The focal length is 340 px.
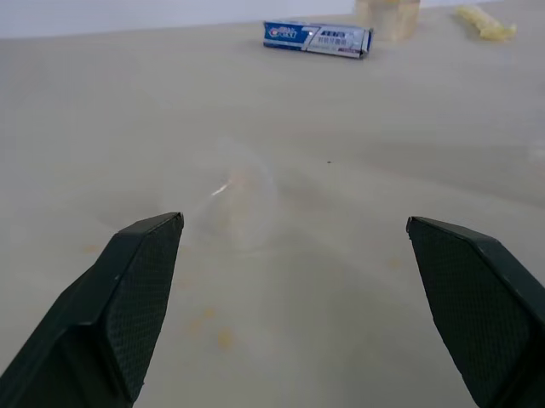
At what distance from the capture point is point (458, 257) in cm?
7.7

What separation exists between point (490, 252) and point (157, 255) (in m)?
0.074

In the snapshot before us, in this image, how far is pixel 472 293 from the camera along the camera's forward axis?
0.071 metres

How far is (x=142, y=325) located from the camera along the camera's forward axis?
7.0cm

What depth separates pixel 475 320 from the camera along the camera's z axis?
0.070 meters

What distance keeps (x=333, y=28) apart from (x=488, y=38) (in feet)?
0.769

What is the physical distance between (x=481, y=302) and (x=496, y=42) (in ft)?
1.702

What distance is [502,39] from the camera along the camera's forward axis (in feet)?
1.494

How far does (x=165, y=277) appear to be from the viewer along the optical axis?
0.086 m

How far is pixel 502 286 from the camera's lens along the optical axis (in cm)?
6.3

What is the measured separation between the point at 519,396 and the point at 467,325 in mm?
16

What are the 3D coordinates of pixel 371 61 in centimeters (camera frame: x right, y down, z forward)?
(11.8, -16.9, 39.6)

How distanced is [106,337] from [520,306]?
73mm

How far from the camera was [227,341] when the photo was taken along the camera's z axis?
0.121 meters

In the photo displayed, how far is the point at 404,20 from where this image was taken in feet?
1.522

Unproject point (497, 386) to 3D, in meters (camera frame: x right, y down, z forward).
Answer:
(0.043, 0.035, 0.063)

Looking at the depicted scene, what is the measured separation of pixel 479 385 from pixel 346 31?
40.9 cm

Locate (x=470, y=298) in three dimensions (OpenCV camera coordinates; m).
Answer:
(0.043, 0.021, 0.072)
